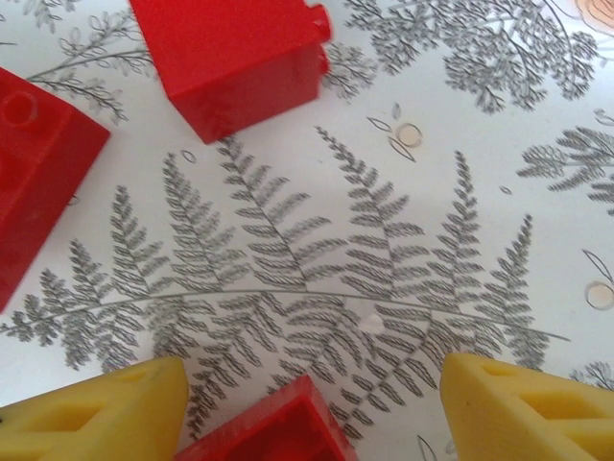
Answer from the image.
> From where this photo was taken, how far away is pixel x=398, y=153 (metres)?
Its depth is about 0.114 m.
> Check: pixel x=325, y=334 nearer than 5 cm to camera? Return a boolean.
false
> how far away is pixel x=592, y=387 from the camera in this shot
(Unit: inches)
I'd say 2.8 in.
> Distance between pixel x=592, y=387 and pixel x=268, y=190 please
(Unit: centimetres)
Somewhere around 9.0 cm.
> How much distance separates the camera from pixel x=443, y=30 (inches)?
Somewhere near 4.7 in.
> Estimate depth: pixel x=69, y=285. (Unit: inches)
Roughly 4.3 in from the viewpoint.
